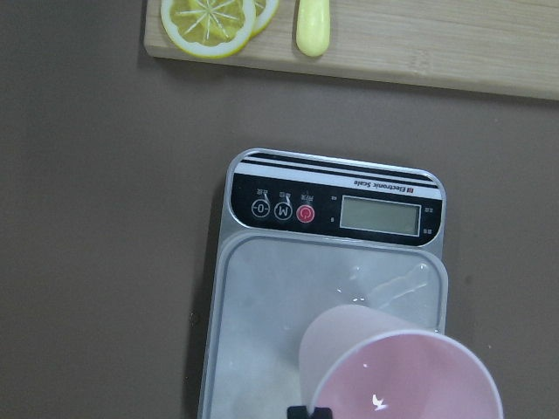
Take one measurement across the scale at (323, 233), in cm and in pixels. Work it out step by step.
Real size ~ 14.3 cm
Edges: (215, 282), (445, 309)
Apparent size = sqrt((445 - 215)**2 + (309 - 282)**2) = 232 px
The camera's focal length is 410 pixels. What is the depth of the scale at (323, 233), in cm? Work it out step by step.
Depth = focal length * real size / apparent size = 410 * 14.3 / 232 = 25.3 cm
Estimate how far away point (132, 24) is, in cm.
27.5
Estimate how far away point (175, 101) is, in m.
0.276
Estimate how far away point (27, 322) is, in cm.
25.7
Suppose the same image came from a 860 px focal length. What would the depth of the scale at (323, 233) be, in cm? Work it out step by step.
Depth = focal length * real size / apparent size = 860 * 14.3 / 232 = 53.0 cm
